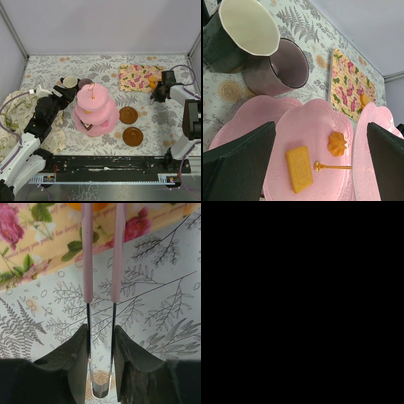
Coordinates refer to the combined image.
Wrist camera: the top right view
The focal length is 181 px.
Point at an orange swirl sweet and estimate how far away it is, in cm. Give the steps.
Location: (337, 143)
Edge pixels: (337, 131), (337, 156)
Apparent size = 156 - 131 = 25 px
True size ≈ 4.1 cm
Distance = focal length * true size / apparent size = 181 * 4.1 / 25 = 29.7 cm
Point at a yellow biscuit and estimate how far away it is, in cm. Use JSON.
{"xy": [299, 168], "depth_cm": 23.7}
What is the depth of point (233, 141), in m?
0.100
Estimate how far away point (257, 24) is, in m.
0.264
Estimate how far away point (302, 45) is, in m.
0.478
